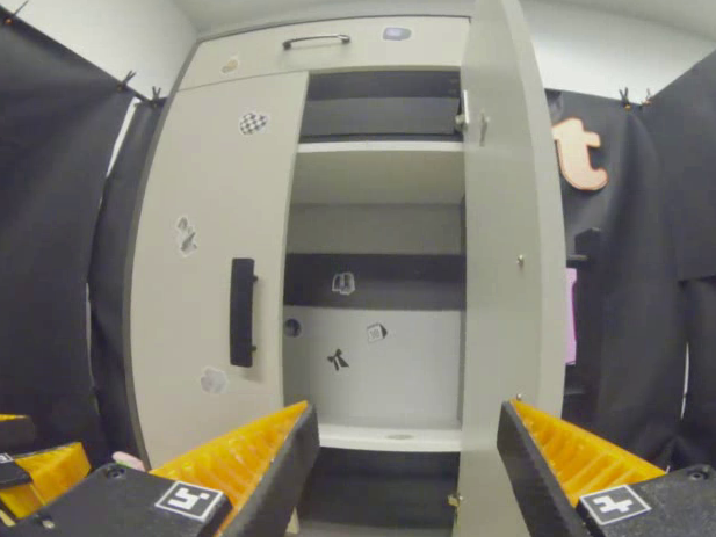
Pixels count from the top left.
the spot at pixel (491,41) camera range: 0.275 metres
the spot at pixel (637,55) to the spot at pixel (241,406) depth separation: 0.640 metres
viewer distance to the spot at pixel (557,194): 0.193 metres
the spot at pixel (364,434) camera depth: 0.488 metres
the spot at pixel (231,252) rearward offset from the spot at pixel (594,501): 0.436 metres
